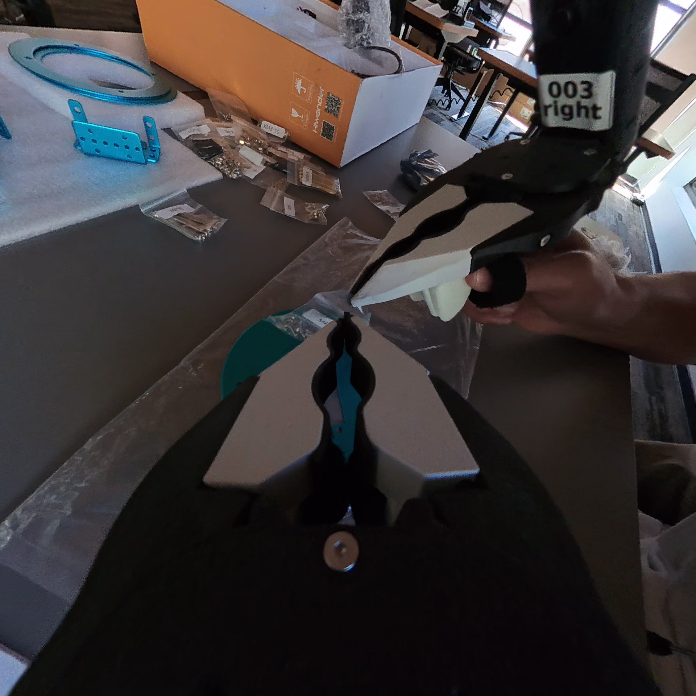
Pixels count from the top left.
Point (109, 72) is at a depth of 11.9 inches.
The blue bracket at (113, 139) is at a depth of 9.1 inches.
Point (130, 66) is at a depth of 12.2 inches.
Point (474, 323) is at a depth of 10.7 inches.
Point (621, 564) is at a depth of 7.3 inches.
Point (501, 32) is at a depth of 109.5 inches.
